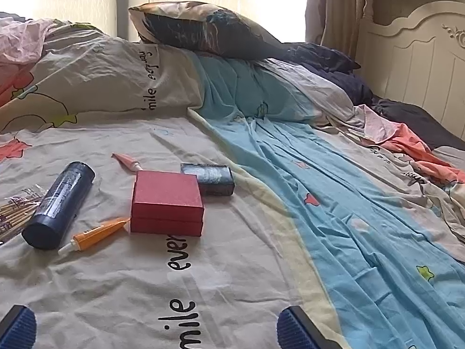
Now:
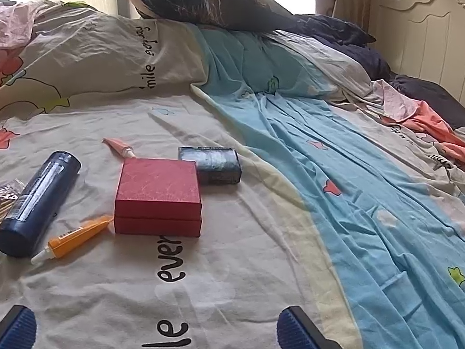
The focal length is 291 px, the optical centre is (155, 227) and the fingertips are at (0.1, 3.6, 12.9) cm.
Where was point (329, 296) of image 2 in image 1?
[309, 284]
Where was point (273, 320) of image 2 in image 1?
[263, 301]
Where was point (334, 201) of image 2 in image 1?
[313, 211]
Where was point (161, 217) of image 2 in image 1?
[170, 218]
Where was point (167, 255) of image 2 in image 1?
[174, 249]
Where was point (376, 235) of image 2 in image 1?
[349, 238]
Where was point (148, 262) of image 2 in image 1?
[160, 255]
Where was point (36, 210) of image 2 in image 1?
[62, 209]
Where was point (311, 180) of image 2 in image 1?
[294, 193]
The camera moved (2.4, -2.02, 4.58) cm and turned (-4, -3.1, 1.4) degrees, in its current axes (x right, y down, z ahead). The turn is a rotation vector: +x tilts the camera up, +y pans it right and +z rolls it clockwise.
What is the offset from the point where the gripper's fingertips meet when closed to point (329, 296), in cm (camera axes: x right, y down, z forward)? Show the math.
Match in image 1: (309, 284)
Lens distortion: too large to triangulate
Estimated depth ≈ 18.4 cm
Right of the camera ≈ 12.9 cm
Down from the camera ≈ 5.1 cm
Offset = (right, down, depth) - fingertips = (12.9, 5.1, 18.4) - (0.1, 3.6, 12.9) = (12.8, 1.5, 5.5) cm
Is that point where the fingertips would close? no
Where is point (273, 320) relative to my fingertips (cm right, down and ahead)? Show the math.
Match in image 1: (263, 301)
Lens distortion: too large to triangulate
Estimated depth ≈ 17.9 cm
Right of the camera ≈ 8.0 cm
Down from the camera ≈ 6.3 cm
Offset = (right, down, depth) - fingertips = (8.0, 6.3, 17.9) - (0.1, 3.6, 12.9) = (7.9, 2.7, 5.0) cm
Is that point where the fingertips would close? no
